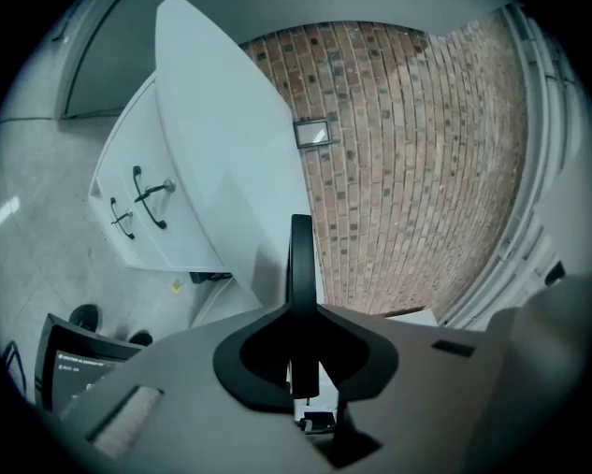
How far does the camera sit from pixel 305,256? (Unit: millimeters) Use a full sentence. The distance between the lens and pixel 305,256 is 102 millimeters.
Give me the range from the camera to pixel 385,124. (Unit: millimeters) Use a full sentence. From the viewpoint of this photo, pixel 385,124 is 452 millimeters away.
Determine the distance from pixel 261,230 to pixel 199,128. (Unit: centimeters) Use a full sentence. The distance separating pixel 261,230 and pixel 199,128 is roughly 13.4 centimeters.
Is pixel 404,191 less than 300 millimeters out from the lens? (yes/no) No.
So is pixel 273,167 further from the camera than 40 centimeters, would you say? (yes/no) No.
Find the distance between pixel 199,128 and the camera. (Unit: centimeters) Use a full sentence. Along the camera's viewing axis, pixel 199,128 is 8.7 centimeters out.
